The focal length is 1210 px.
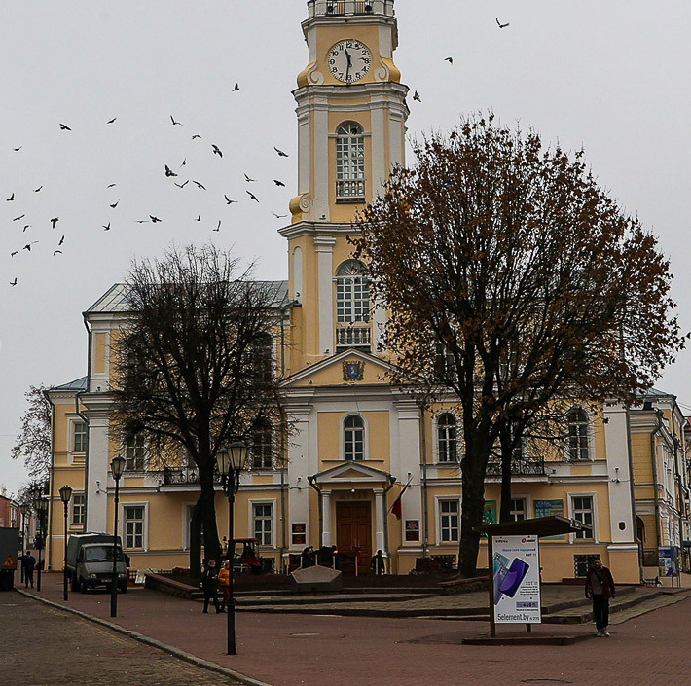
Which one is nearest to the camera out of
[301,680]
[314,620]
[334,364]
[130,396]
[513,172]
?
[301,680]

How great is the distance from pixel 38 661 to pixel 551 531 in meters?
9.78

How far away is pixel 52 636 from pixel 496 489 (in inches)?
1234

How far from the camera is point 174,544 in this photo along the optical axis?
55.8 m

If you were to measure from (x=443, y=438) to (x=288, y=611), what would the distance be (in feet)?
71.3

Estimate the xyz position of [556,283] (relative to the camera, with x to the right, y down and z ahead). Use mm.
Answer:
(6315, -1780, 36081)

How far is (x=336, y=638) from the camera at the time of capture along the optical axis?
79.6 ft

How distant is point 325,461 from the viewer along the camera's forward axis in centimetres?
5420

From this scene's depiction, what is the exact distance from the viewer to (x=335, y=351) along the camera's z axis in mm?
56015

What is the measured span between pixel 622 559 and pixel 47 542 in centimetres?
3349

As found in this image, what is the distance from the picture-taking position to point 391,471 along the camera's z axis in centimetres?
5405

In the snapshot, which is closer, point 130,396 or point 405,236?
point 405,236

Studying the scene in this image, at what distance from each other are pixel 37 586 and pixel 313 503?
40.6ft

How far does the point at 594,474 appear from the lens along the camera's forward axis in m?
53.6

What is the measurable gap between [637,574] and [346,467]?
13485 mm

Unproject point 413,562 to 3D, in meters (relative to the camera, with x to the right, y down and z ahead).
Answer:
(2.95, 9.58, 52.65)

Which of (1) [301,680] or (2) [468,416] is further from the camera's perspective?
(2) [468,416]

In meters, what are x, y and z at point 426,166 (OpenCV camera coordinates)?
(2.52, -5.46, 37.32)

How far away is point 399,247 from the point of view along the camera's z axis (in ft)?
120

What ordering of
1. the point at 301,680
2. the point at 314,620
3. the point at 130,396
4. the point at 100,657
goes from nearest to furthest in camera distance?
the point at 301,680 < the point at 100,657 < the point at 314,620 < the point at 130,396

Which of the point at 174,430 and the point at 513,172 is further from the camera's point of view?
the point at 174,430

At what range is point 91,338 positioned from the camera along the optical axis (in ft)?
198

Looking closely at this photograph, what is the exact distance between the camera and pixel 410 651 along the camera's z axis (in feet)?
69.2
